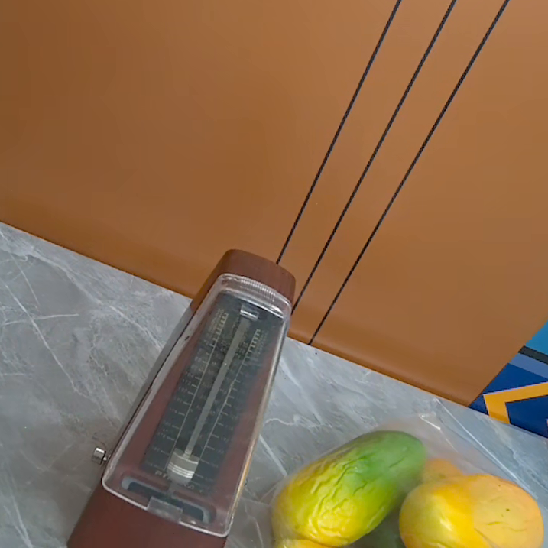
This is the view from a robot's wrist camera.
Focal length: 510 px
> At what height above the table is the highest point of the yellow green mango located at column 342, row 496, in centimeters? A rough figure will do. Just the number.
8
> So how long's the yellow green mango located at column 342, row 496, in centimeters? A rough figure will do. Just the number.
12
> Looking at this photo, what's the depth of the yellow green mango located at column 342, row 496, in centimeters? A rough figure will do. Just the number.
34
